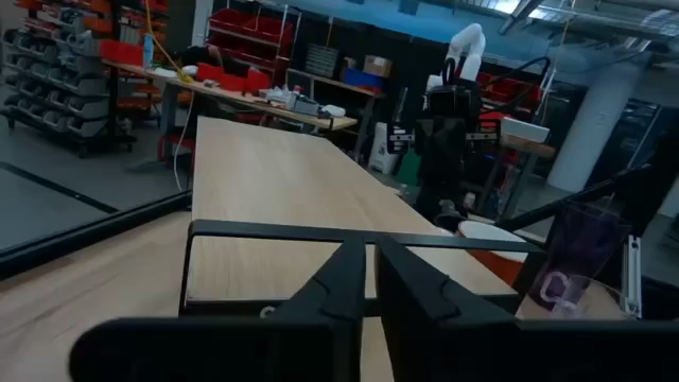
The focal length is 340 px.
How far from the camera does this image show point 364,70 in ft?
13.80

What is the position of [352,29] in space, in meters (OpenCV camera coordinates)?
(0.137, -2.099, 4.342)

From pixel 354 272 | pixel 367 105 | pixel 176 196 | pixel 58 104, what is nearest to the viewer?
pixel 354 272

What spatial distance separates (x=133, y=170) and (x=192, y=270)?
11.091 ft

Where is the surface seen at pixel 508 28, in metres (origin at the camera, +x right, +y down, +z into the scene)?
(2.231, -2.228, 4.557)

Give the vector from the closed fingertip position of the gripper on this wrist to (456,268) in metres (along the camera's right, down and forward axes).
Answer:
(0.062, 0.028, 0.106)

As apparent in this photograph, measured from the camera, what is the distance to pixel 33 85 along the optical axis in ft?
10.73

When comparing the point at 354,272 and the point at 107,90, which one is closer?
the point at 354,272

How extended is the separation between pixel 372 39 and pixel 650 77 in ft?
11.92

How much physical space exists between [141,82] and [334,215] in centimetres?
393.2

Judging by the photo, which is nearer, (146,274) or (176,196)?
(146,274)

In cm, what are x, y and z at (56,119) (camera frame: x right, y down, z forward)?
(-273.4, -72.2, 325.7)

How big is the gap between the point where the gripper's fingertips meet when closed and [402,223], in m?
0.17

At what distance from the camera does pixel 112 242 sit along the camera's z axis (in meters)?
0.41

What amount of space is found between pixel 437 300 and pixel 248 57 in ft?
15.89

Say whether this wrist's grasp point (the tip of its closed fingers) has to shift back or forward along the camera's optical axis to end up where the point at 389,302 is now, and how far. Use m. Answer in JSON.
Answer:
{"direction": "back", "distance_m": 0.024}

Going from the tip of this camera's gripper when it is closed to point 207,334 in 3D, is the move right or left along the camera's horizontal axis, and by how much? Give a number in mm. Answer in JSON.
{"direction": "left", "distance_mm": 24}

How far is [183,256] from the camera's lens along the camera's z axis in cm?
42.9

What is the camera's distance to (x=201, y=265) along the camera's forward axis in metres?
0.16

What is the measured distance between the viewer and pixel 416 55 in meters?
4.23

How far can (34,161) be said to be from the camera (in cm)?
268.5

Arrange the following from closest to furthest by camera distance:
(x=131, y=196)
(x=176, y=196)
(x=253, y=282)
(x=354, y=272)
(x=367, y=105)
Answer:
1. (x=354, y=272)
2. (x=253, y=282)
3. (x=176, y=196)
4. (x=131, y=196)
5. (x=367, y=105)

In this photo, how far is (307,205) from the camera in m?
0.27

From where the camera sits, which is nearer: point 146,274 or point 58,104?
point 146,274

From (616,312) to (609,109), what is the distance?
5180mm

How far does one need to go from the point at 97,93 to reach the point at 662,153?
13.015 feet

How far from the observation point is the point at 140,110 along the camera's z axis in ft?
11.52
